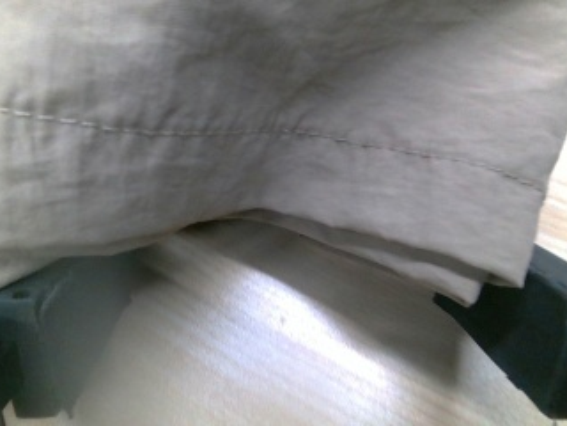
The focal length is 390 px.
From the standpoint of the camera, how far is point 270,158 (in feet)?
0.274

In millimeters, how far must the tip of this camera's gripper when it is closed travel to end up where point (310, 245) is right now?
16

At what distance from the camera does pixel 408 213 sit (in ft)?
0.247

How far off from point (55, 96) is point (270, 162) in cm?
4.3

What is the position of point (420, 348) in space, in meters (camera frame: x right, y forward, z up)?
(0.035, 0.102, -0.035)

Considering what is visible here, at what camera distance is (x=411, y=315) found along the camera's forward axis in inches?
4.19

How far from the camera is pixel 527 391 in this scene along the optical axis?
0.241 feet

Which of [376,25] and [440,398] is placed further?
[440,398]

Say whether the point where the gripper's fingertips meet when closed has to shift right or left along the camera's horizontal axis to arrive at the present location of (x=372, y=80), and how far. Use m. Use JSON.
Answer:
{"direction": "right", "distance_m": 0.019}

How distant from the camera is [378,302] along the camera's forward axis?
10.7 centimetres

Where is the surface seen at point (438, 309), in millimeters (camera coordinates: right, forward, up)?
(41, 107, -26)

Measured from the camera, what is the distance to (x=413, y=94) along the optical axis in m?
0.077

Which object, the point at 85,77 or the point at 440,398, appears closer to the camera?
the point at 85,77

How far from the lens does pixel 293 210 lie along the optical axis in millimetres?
83

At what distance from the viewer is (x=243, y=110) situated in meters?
0.077

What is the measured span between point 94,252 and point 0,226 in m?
0.018

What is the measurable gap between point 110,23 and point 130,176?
0.026m

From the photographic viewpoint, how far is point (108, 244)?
2.91 inches

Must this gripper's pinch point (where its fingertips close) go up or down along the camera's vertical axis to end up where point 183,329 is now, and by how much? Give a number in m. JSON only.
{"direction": "down", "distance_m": 0.024}

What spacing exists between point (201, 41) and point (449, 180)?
0.170ft

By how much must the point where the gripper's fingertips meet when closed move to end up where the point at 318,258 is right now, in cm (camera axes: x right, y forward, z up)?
(1.0, -0.8, -0.6)

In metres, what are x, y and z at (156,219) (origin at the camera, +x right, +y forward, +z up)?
(-0.026, 0.078, -0.001)

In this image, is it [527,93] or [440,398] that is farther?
[440,398]
